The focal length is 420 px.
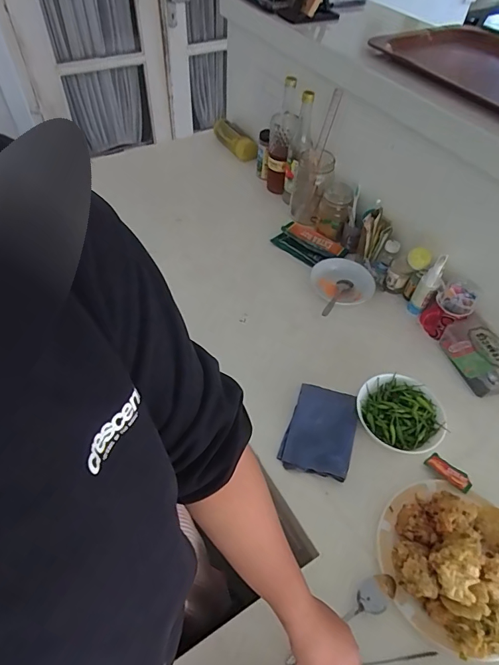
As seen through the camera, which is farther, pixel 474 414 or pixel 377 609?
pixel 474 414

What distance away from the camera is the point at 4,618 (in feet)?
0.60

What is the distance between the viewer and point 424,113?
742 millimetres

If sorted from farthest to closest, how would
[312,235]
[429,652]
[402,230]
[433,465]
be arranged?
[312,235] → [402,230] → [433,465] → [429,652]

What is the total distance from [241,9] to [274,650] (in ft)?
4.51

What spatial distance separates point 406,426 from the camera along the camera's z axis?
69.9cm

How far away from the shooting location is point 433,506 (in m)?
0.62

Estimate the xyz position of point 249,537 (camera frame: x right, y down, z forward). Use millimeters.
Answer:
(0, 202, 412)

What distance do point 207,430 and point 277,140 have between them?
0.94m

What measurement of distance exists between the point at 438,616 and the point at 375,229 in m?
0.72

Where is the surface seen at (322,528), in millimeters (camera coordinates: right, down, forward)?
(111, 296, 630)

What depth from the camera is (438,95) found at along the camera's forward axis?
0.75m

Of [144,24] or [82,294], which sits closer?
[82,294]

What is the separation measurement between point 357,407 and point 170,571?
510 millimetres

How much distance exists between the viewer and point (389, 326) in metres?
0.92

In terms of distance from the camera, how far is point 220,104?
2.21 m

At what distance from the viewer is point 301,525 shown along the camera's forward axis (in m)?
0.63

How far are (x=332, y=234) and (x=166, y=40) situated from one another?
1443mm

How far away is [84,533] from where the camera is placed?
212 mm

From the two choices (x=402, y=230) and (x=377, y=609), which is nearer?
(x=377, y=609)

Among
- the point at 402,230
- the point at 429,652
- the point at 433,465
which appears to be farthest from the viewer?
the point at 402,230

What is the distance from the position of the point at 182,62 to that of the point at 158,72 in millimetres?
118

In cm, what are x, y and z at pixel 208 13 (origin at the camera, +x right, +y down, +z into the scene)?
(-19.2, -147.3, 193.0)
